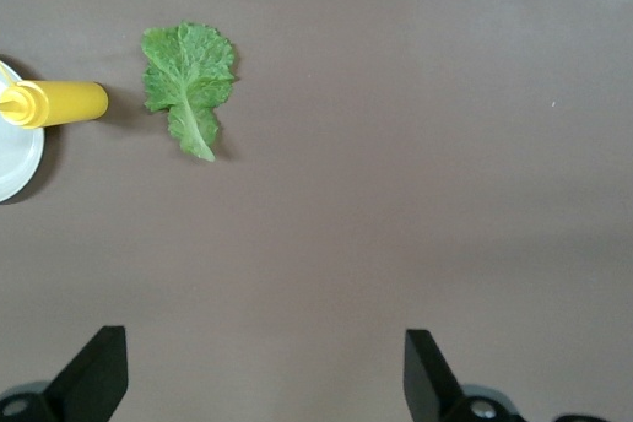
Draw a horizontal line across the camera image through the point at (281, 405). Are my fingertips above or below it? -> above
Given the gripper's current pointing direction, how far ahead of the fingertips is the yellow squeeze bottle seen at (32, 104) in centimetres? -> 30.4 centimetres
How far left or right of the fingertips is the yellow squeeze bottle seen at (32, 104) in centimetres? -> left: 24.5 centimetres
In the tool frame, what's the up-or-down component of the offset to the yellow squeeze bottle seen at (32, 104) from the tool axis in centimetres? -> up: 8.6 centimetres
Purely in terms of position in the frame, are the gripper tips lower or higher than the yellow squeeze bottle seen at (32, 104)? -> lower
